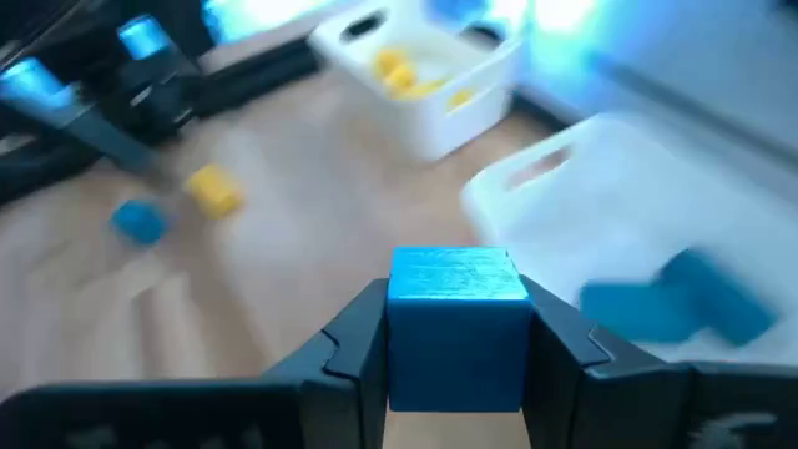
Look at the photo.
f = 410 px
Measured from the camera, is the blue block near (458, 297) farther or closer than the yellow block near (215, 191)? closer
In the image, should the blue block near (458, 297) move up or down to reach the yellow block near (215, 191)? up
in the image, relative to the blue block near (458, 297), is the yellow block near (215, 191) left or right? left
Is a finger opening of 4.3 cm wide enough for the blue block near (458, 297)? yep
